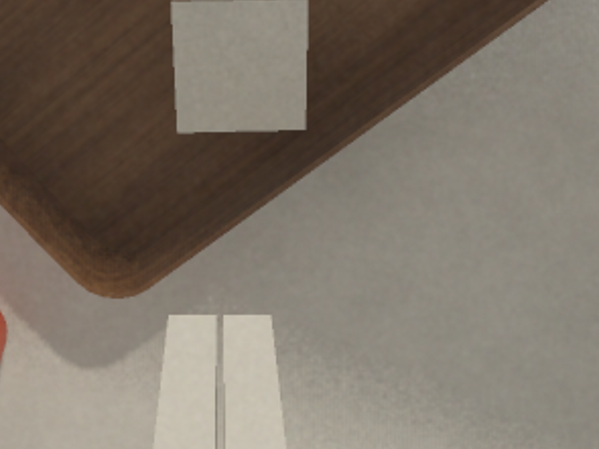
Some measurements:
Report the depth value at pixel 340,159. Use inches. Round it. Around 14 inches
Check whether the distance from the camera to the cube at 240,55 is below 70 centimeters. Yes
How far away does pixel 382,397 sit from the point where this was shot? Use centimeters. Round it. Around 42 centimeters
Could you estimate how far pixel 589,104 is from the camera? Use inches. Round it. Around 14 inches
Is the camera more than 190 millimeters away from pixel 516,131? Yes
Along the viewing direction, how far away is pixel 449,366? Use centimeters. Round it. Around 41 centimeters
